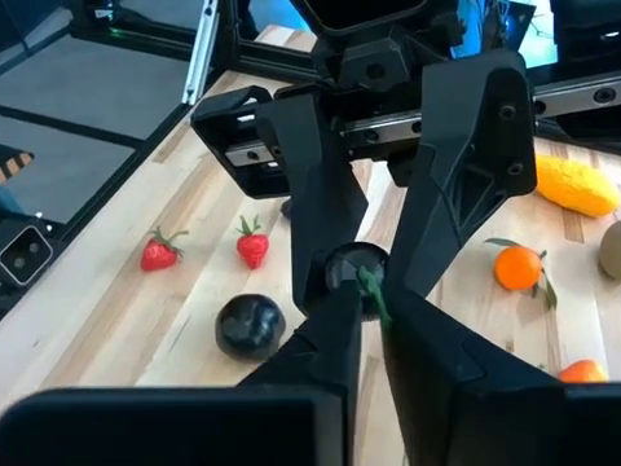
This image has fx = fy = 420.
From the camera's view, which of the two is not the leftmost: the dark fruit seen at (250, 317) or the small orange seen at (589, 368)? The small orange
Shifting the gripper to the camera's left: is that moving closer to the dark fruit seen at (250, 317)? Yes
